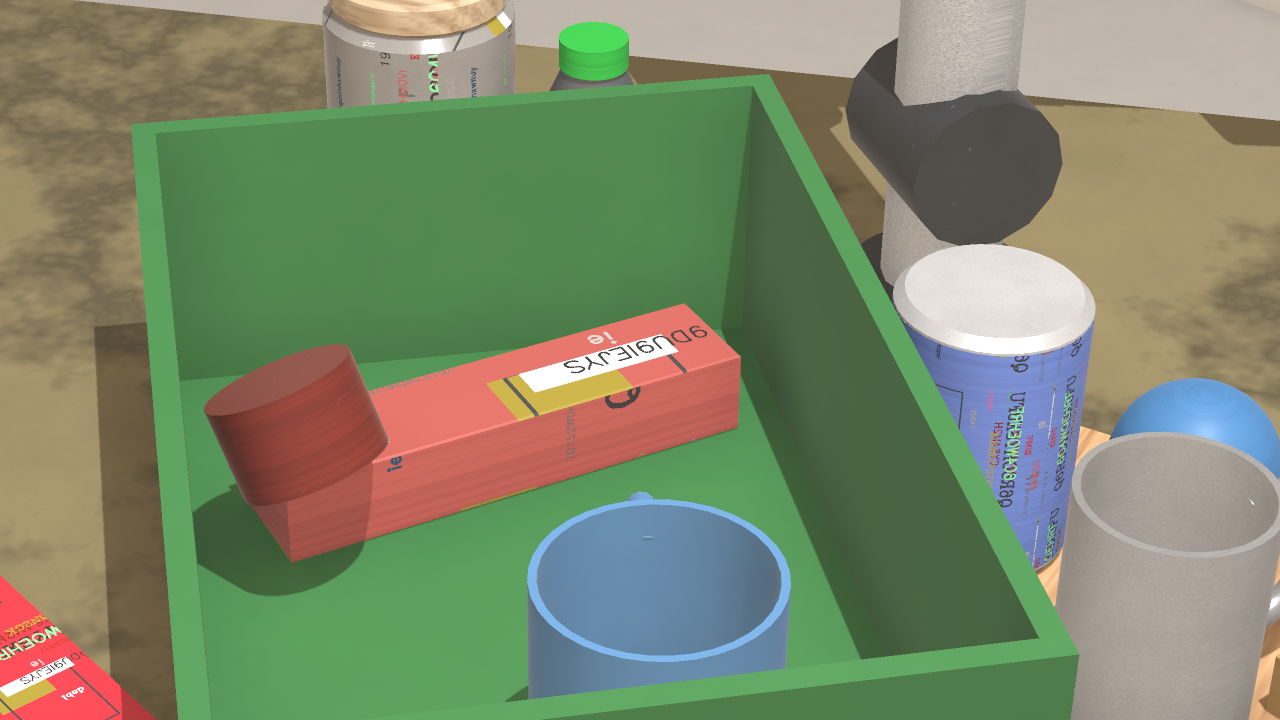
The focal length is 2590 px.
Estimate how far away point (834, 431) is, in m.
0.981
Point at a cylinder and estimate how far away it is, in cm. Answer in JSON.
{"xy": [296, 425], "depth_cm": 91.3}
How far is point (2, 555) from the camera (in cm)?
98.7
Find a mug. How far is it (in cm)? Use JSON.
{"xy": [653, 598], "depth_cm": 88.4}
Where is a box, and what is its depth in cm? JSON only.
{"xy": [523, 426], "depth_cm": 100.1}
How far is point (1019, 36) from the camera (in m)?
1.030
